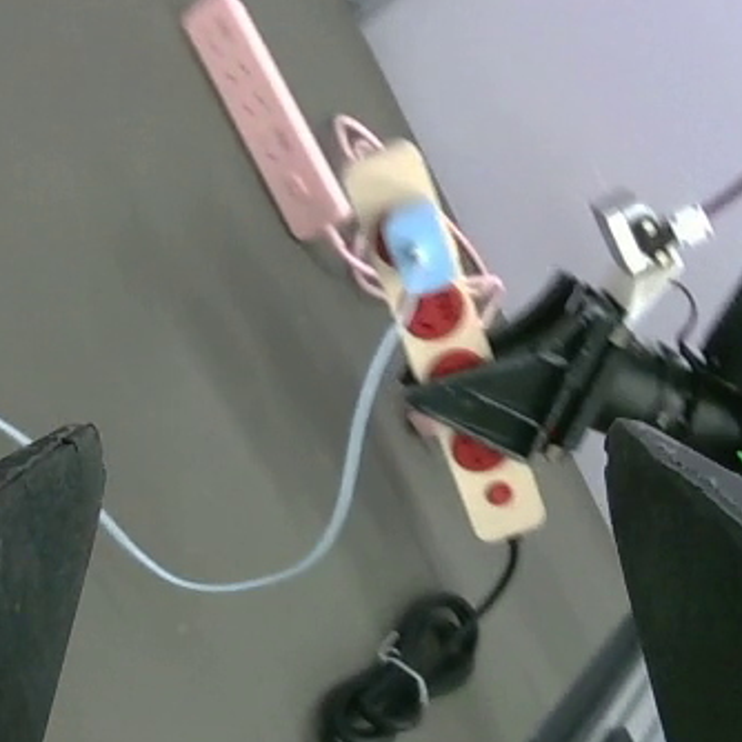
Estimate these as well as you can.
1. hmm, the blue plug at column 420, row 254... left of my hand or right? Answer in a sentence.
To line up with the blue plug at column 420, row 254, the gripper must shift right.
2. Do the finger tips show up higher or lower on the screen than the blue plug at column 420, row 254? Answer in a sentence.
In the image, the finger tips appear lower than the blue plug at column 420, row 254.
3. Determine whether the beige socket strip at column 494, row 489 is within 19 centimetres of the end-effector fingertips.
no
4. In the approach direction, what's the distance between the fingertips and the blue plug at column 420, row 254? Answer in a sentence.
The approach-axis offset between the TCP and the blue plug at column 420, row 254 is 0.236 metres.
